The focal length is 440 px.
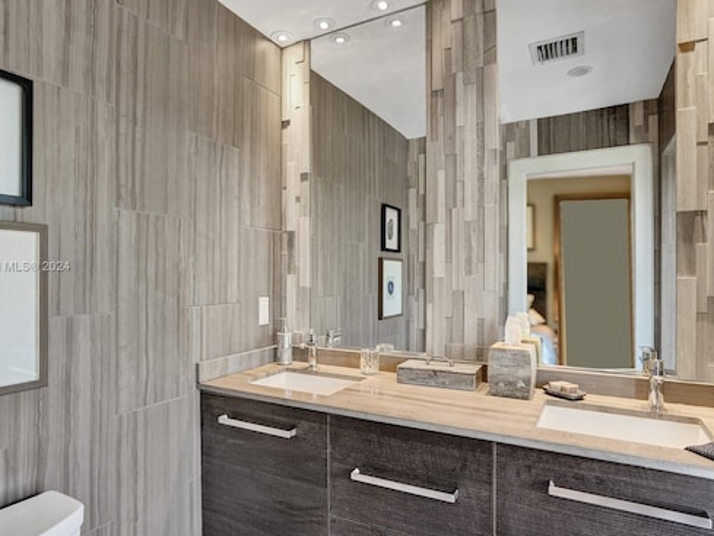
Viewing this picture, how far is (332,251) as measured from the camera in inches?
82.1

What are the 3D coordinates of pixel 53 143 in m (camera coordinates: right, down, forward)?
(-0.87, -0.35, 1.24)

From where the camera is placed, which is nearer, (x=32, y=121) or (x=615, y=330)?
(x=32, y=121)

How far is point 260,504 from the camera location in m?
1.53

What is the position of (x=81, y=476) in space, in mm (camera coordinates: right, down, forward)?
(-828, 625, 1301)

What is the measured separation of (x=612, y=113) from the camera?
61.6 inches

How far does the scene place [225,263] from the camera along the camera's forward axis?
1835 millimetres

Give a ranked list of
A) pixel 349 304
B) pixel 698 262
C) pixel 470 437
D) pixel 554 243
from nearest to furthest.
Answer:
pixel 470 437, pixel 698 262, pixel 554 243, pixel 349 304

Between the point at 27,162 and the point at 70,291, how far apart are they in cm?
37

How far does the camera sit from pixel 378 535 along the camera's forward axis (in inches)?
51.4

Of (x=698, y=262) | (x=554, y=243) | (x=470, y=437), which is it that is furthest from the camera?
(x=554, y=243)

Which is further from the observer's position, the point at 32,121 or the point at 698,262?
the point at 698,262

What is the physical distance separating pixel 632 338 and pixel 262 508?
4.66 ft

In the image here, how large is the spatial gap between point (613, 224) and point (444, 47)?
0.96 m

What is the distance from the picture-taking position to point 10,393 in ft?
3.73

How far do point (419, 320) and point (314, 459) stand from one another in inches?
28.4

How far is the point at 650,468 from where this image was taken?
1.00m

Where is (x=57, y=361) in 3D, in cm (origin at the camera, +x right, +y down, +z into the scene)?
(-86, 27, 124)

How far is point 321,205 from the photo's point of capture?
211 cm

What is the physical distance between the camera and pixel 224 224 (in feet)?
5.99

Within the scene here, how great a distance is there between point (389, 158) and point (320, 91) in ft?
1.73

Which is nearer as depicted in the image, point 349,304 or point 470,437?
point 470,437

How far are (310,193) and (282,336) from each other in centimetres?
69
